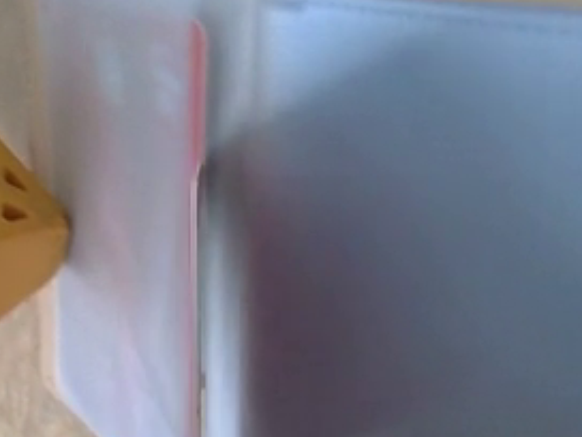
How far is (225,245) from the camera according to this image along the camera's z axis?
139 millimetres

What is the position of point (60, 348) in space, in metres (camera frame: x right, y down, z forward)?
(-0.054, 0.031, 0.193)

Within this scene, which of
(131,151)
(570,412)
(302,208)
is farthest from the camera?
(131,151)

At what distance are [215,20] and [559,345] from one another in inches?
2.92

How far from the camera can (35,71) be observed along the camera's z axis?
0.607 ft

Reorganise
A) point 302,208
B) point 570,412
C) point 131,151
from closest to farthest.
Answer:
point 570,412, point 302,208, point 131,151

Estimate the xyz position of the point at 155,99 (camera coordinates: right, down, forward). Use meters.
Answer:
(-0.024, -0.021, 0.151)

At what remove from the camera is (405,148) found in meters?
0.112

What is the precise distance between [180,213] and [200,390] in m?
0.031

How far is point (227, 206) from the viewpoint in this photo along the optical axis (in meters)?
0.138

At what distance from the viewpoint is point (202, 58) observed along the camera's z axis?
5.47 inches

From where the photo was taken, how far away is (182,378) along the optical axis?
15.2 centimetres

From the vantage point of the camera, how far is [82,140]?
0.171m

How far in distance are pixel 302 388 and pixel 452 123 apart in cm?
4.7

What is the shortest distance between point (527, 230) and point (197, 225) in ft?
0.200

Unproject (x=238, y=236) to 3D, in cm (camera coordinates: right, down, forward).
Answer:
(-0.9, 0.3, 13.6)

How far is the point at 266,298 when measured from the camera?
5.22 inches

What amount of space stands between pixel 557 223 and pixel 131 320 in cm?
9.1

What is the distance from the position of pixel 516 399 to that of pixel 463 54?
41mm

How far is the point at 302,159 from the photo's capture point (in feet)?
0.410

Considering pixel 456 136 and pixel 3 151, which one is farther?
pixel 3 151
